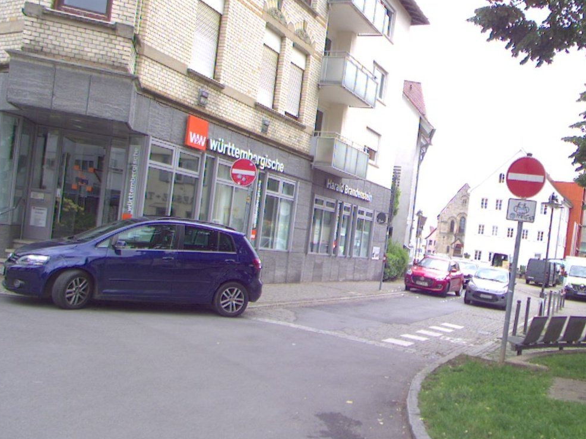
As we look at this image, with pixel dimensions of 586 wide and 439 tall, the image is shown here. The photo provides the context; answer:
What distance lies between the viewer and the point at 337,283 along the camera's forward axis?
2155 cm

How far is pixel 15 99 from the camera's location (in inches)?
448

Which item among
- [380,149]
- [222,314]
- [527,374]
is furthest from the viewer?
[380,149]

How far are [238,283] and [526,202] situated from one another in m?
5.48

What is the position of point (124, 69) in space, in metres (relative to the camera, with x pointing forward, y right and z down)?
(11.83, -3.06, -2.68)

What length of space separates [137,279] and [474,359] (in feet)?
18.3

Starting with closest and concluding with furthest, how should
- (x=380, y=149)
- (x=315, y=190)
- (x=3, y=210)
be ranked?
(x=3, y=210), (x=315, y=190), (x=380, y=149)

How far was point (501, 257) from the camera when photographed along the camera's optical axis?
2476 inches

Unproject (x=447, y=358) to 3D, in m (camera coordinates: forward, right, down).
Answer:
(8.43, 2.29, 2.00)

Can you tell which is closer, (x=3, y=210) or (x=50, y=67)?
(x=50, y=67)

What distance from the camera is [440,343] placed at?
1079 cm

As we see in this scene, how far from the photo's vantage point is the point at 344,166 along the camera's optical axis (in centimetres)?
1948

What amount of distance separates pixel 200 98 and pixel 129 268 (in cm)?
566

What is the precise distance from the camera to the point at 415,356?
29.7 feet

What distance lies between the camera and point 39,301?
34.0 ft

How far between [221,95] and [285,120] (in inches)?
118

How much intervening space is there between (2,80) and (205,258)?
18.5 ft

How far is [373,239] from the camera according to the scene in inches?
973

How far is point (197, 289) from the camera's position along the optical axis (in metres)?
10.5

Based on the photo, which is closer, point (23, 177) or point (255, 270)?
point (255, 270)

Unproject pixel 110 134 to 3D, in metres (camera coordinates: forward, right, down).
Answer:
(14.07, -3.97, -1.80)

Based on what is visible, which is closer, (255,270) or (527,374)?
(527,374)

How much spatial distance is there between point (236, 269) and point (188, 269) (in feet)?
2.79
